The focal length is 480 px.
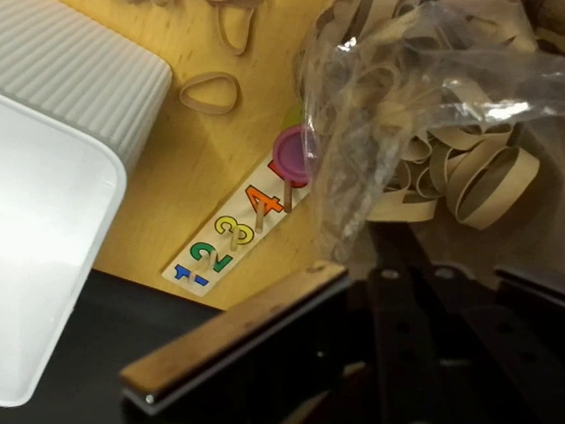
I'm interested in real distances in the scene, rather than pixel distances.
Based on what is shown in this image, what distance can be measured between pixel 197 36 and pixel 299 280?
1.020 feet

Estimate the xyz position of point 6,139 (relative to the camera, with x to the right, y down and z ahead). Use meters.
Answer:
(-0.249, -0.066, 0.448)

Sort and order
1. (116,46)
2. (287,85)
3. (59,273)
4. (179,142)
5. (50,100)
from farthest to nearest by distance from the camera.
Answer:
(59,273), (179,142), (287,85), (116,46), (50,100)

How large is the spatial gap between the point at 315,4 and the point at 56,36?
0.182m

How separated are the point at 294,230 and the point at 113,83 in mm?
226

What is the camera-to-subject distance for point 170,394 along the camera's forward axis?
0.283 ft

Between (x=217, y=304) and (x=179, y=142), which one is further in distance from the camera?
(x=217, y=304)

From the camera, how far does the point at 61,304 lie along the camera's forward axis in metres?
0.367

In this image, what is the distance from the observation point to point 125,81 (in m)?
0.332

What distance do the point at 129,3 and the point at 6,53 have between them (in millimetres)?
111

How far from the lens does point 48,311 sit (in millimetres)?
426

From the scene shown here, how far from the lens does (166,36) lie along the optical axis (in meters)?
0.385

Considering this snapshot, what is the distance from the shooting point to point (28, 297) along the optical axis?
502 millimetres

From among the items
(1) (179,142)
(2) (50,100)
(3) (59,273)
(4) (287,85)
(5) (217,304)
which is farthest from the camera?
(5) (217,304)

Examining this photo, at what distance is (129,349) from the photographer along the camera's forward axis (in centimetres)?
59.4

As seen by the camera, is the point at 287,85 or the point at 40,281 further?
the point at 40,281

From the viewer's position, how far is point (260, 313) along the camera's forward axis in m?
0.109

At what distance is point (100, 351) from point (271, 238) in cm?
28.2

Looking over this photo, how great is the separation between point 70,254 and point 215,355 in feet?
1.489

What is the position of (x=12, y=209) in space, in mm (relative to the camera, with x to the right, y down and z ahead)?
(-270, -3, 497)

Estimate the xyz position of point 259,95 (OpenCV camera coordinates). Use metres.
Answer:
(-0.019, -0.098, 0.405)

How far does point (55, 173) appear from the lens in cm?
46.7
